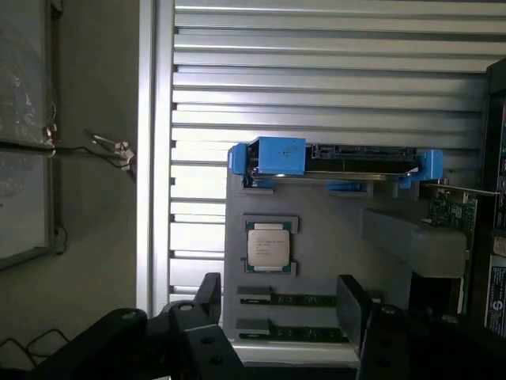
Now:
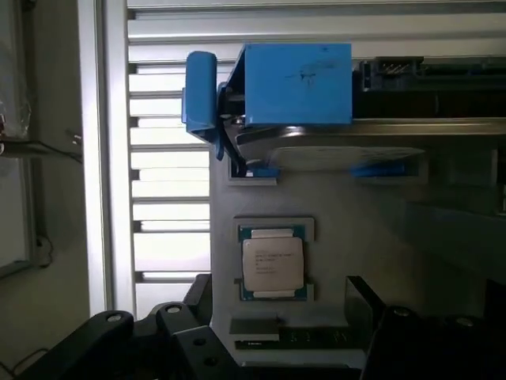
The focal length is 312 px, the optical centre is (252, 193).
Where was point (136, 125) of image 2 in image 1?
[175, 145]
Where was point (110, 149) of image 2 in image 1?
[156, 162]
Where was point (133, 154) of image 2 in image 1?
[172, 167]
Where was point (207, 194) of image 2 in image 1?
[224, 197]
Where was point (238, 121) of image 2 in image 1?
[254, 169]
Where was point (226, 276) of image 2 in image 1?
[235, 255]
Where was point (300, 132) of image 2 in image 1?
[283, 175]
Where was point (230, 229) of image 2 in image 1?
[239, 223]
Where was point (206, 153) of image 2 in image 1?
[225, 168]
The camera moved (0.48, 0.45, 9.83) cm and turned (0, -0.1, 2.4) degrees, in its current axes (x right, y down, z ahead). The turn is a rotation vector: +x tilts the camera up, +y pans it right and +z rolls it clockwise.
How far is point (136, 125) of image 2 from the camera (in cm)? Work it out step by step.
Match in image 1: (175, 145)
Lens distortion: small
Without the rotation = (175, 145) rotated by (0, 0.1, -2.4) degrees = (174, 148)
Shift in x = 174 − 136 = 38 px
Pixels from centre = 174 − 252 = -78 px
Depth = (focal length × move right − pixels from centre × move ahead) ÷ shift = (312 × 0.48 − (-78) × 9.83) ÷ 38 = (149.76 − (-766.74)) ÷ 38 = 916.5 ÷ 38 = 24.1 cm
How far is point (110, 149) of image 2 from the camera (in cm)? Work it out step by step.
Match in image 1: (156, 162)
Lens distortion: small
Without the rotation = (156, 162) rotated by (0, 0.1, -2.4) degrees = (155, 166)
Shift in x = 155 − 110 = 45 px
Pixels from centre = 155 − 252 = -97 px
Depth = (focal length × move right − pixels from centre × move ahead) ÷ shift = (312 × 0.48 − (-97) × 9.83) ÷ 45 = (149.76 − (-953.51)) ÷ 45 = 1103.27 ÷ 45 = 24.5 cm
